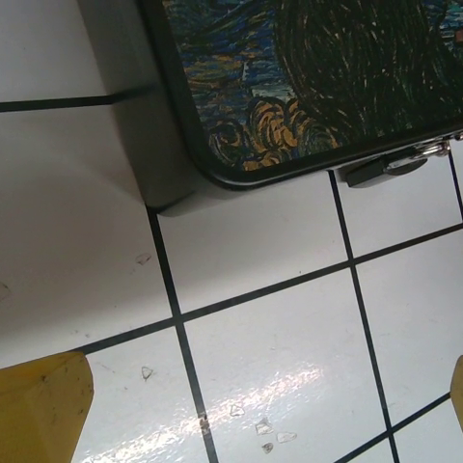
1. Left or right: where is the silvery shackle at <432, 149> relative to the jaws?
It's right for the silvery shackle at <432, 149>.
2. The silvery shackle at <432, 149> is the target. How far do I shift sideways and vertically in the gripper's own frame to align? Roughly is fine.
Go 7 centimetres right and 3 centimetres up.
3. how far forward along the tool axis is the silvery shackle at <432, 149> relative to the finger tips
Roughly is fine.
10 centimetres in the pointing direction.
